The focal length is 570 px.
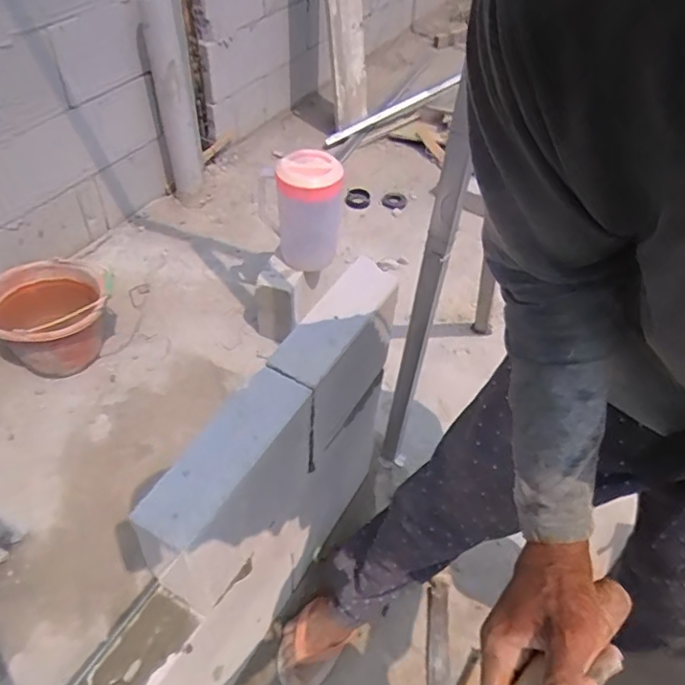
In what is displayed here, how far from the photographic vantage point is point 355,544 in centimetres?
105.3

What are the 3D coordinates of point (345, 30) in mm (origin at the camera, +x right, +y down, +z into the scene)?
(13, -1240, 2258)

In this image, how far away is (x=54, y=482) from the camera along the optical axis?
4.201ft

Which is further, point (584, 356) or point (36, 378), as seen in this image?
point (36, 378)

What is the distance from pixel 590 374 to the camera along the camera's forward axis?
42.7 cm

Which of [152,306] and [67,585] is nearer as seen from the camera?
[67,585]

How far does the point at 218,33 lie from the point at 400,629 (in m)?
1.989

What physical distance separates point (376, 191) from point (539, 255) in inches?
74.47

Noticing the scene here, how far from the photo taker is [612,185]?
260mm

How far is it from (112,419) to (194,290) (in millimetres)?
514

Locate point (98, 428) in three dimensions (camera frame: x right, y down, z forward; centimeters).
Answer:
(-59.3, 20.8, 138.1)

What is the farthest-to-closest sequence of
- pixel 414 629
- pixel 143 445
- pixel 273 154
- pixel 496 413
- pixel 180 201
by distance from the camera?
pixel 273 154
pixel 180 201
pixel 143 445
pixel 414 629
pixel 496 413

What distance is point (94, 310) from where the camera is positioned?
1359 millimetres

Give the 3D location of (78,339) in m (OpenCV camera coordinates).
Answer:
(-0.635, -0.008, 1.371)

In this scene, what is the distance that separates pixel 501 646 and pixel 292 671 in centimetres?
75.1

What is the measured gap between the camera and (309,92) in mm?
2686

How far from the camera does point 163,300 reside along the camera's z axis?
1720 millimetres

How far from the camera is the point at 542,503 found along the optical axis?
41.6 centimetres

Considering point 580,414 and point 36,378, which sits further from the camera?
point 36,378

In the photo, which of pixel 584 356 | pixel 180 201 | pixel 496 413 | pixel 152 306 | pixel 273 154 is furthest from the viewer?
pixel 273 154

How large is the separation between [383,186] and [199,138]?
0.712m

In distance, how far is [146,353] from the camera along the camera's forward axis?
154.9 centimetres

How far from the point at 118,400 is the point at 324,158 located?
0.800m
